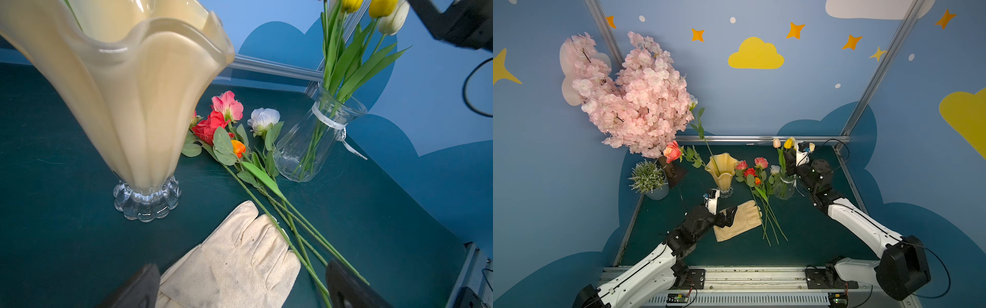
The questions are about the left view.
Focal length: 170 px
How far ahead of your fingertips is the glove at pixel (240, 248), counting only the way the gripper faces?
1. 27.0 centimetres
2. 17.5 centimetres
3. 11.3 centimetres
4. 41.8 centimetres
3
